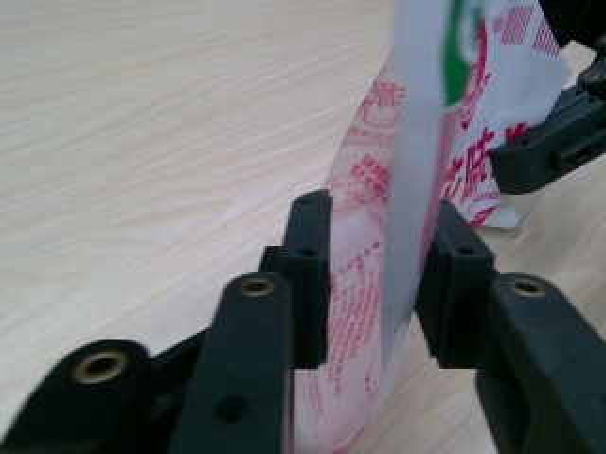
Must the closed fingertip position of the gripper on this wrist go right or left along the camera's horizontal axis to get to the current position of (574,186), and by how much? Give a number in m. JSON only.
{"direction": "right", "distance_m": 0.202}

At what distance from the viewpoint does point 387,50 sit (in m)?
0.430

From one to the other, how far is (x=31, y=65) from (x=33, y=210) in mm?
166

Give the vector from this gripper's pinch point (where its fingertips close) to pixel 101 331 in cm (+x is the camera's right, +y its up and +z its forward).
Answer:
(-12.1, -5.1, 10.6)

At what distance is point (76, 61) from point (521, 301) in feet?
1.335

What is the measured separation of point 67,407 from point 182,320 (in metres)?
0.173

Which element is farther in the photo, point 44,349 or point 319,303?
point 44,349

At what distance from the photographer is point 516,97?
140mm

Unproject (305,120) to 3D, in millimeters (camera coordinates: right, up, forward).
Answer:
(3, 88, 341)

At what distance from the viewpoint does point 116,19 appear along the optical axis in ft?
1.367

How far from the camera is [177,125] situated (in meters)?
0.322

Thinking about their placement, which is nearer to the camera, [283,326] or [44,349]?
[283,326]

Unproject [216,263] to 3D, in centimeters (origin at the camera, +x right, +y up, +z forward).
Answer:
(-5.0, -2.2, 24.6)

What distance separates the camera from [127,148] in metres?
0.303

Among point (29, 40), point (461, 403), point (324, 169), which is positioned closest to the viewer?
point (461, 403)

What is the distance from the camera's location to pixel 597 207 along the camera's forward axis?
302mm

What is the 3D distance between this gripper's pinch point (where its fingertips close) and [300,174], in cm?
19.4

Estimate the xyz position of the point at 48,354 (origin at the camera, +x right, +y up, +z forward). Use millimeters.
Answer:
(-121, -61, 208)

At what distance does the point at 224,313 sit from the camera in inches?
2.75

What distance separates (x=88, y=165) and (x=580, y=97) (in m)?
0.287

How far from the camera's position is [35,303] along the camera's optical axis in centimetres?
22.4

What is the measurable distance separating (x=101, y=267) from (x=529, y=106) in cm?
22.7

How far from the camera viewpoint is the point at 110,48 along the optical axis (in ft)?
1.259

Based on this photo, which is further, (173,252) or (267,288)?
(173,252)

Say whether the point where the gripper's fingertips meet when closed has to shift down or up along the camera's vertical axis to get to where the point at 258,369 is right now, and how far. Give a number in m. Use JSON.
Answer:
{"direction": "down", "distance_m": 0.018}

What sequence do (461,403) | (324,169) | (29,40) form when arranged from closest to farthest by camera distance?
(461,403) → (324,169) → (29,40)

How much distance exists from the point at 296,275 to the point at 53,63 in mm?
376
